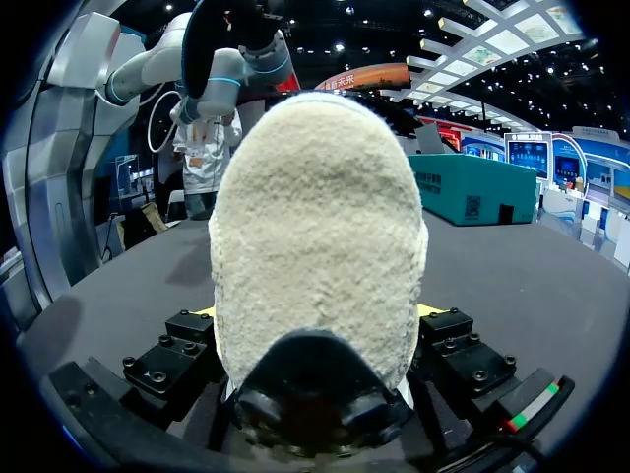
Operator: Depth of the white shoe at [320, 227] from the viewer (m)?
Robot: Approximately 0.057 m.
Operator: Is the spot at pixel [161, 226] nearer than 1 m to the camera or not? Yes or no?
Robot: no
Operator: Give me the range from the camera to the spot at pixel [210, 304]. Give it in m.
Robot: Around 0.159 m.
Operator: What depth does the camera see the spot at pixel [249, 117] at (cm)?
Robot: 240.7 cm, roughly.
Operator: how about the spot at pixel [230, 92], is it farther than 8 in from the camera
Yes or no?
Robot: yes
